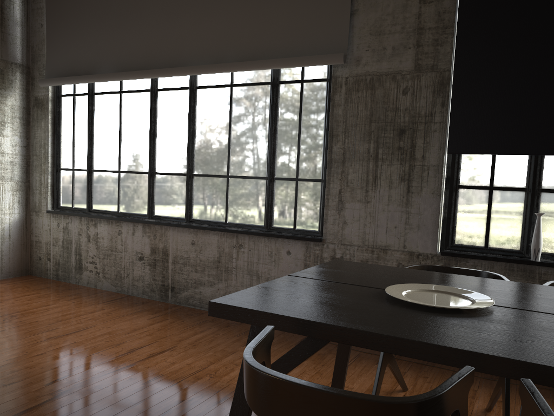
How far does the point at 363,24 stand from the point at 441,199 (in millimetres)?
1844

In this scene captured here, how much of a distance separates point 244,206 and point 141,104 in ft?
6.56

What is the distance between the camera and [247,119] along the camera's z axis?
5.42 m

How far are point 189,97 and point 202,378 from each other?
11.1 ft

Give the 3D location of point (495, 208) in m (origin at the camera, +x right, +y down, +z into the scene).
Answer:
(1.95, -0.14, 4.28)

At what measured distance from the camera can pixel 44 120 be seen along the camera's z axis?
6851mm

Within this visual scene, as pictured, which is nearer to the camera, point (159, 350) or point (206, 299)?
point (159, 350)

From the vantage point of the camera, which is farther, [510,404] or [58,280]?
[58,280]

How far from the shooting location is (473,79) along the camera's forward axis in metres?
4.23

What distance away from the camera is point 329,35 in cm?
476

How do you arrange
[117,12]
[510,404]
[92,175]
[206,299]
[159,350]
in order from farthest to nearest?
[92,175] > [117,12] > [206,299] > [159,350] > [510,404]

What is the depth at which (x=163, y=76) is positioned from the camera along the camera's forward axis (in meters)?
5.64

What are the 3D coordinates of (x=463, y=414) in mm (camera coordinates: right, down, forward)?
(587, 598, 1507)

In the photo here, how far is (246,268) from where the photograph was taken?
541 cm

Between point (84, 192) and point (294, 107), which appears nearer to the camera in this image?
point (294, 107)

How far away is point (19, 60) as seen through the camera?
6.77 meters

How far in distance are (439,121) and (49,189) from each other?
541 centimetres

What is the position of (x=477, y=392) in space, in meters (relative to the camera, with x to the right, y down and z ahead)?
(1.57, 1.32, 3.75)

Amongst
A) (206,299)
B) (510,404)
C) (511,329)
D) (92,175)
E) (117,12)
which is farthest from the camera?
(92,175)

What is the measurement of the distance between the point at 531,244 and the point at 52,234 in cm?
609

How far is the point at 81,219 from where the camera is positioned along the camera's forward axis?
6.61 m

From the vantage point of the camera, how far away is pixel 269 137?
5.26m

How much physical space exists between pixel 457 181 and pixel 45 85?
18.2 ft
